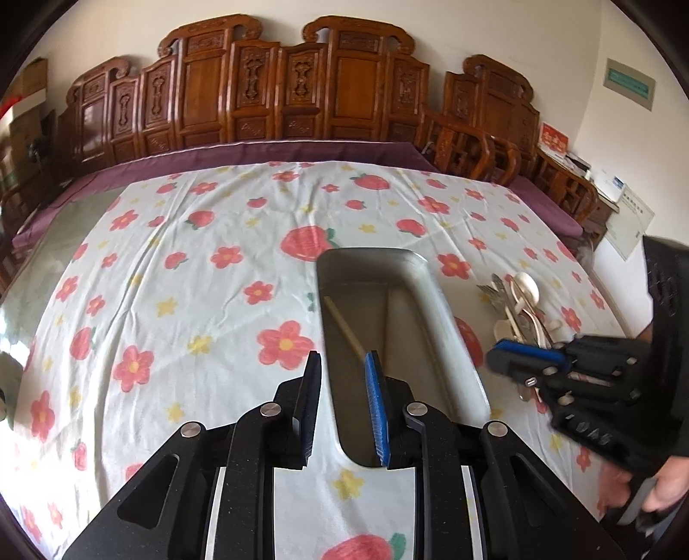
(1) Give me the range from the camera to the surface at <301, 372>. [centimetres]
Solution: 23.5 centimetres
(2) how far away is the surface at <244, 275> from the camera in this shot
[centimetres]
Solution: 30.7 centimetres
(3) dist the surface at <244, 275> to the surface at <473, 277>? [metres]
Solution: 0.314 metres
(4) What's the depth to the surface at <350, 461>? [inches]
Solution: 5.6 inches
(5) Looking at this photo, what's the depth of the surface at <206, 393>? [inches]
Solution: 8.1 inches
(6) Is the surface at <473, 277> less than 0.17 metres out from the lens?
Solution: Nope
